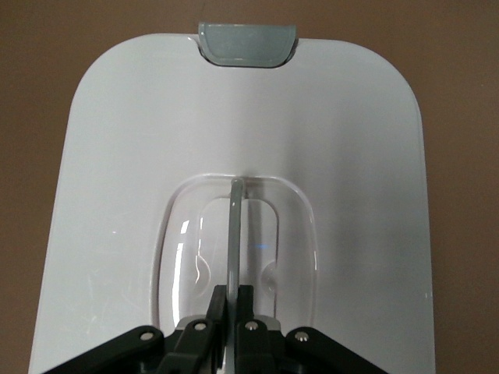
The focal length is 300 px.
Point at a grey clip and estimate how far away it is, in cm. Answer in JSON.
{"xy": [245, 46], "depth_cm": 21.1}
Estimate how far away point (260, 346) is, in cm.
10.3
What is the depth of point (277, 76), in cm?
21.5
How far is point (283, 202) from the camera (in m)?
0.201
